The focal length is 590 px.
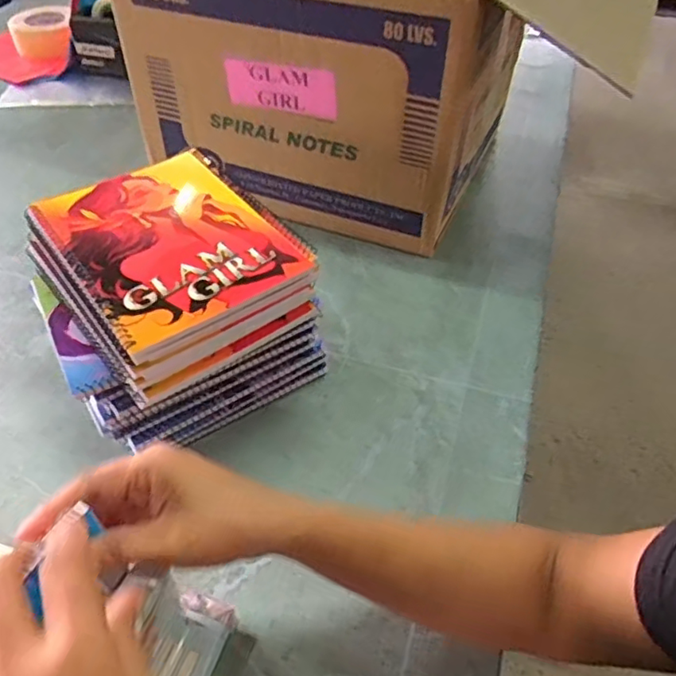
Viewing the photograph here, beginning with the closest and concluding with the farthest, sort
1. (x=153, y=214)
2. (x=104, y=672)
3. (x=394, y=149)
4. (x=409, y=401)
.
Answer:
(x=104, y=672) < (x=153, y=214) < (x=409, y=401) < (x=394, y=149)

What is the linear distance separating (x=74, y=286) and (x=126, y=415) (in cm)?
10.6

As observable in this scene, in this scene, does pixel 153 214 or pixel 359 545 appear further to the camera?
pixel 153 214

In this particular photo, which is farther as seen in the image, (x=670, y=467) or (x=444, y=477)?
(x=670, y=467)

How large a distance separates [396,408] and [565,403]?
1.303 metres

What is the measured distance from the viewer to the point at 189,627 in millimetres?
406

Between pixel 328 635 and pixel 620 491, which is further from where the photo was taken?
pixel 620 491

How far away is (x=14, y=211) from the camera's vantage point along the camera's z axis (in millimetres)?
776

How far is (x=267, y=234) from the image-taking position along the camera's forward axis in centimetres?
45.8

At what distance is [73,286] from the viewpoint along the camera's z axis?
0.429 metres

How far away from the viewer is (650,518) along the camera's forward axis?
1.543 meters

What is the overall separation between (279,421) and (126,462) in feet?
0.828

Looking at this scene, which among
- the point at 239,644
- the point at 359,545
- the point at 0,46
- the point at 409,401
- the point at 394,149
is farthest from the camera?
the point at 0,46

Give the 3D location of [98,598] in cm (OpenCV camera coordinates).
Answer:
(-9.1, 9.9, 22.3)

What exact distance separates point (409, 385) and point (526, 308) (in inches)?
7.20

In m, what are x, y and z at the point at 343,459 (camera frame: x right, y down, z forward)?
(0.005, 0.109, 0.526)

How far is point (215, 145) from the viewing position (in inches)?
29.15

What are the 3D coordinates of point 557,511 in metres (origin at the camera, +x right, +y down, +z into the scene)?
(0.568, 0.450, 1.522)

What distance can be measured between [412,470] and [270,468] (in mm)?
125

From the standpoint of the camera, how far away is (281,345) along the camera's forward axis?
52.9 cm

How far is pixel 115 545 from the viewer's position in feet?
0.979

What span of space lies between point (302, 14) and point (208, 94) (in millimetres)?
163

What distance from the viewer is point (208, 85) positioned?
0.680 meters
